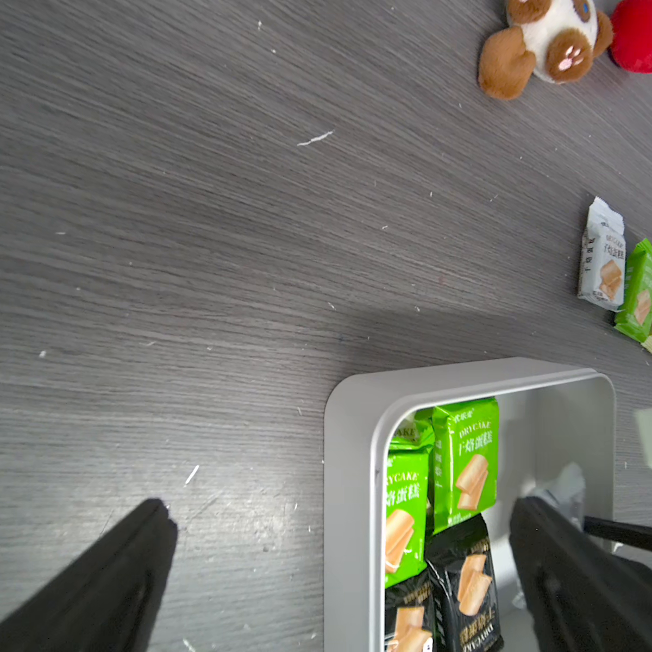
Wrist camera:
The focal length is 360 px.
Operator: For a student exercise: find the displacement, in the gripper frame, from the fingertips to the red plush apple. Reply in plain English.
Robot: The fingertips need to go 27 cm to the right, 15 cm up and 31 cm forward.
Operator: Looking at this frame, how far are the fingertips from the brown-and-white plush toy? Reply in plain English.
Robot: I'd put it at 31 cm.
